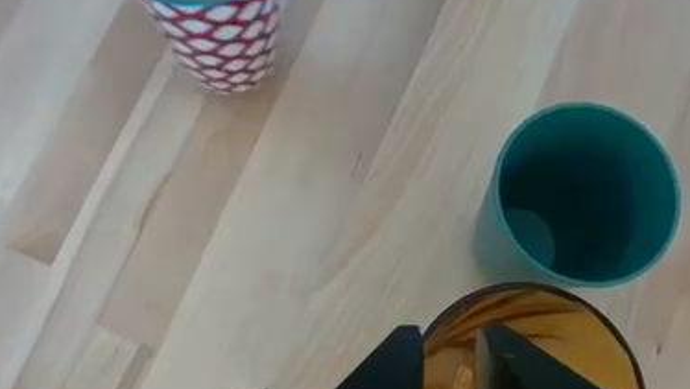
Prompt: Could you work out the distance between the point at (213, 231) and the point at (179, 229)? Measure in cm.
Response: Approx. 2.4 centimetres

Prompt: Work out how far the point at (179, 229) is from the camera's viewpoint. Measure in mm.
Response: Approx. 432 millimetres

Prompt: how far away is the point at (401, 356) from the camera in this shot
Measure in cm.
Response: Approx. 8.8 centimetres

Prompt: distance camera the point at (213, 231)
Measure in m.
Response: Approx. 0.432 metres

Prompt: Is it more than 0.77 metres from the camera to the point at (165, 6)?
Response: No

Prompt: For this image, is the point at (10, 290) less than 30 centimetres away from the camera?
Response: No

